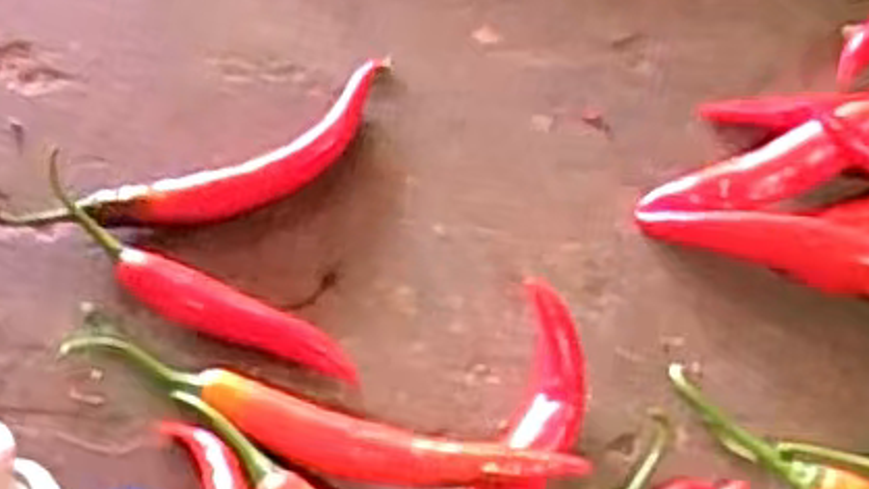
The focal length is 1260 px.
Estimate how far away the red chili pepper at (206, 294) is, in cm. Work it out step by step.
Endpoints: (59, 214), (352, 368)
Real span ≈ 12.0 cm
Span in the image = √((352 - 59)² + (368 - 214)²) = 331 px
Depth = focal length · real span / span in the image = 1260 · 12.0 / 331 = 45.7 cm
